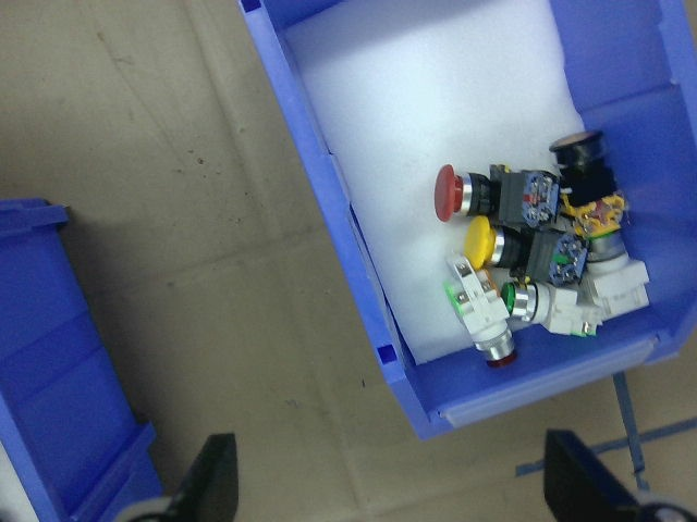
**Question:** Please tell me the depth of point [386, 465] as seen from the camera. (Unit: centimeters) Leave out the unit.
**Answer:** 42.8

**Question:** Am I right that point [524, 434] is closer to the camera than point [600, 56], or not? Return a boolean.
**Answer:** false

**Question:** which is deeper point [408, 437] or point [359, 40]
**Answer:** point [408, 437]

**Question:** Give me the depth of point [548, 399]. (Unit: centimeters) Leave out the unit.
**Answer:** 41.5

**Question:** How far is point [141, 174] from where the picture was taken in centimeters? Leave out the unit.
**Answer:** 38.6

**Question:** Measure point [408, 437] to point [548, 399], straight line. (Unit: centimeters) Leave out the unit.
**Answer:** 11.9

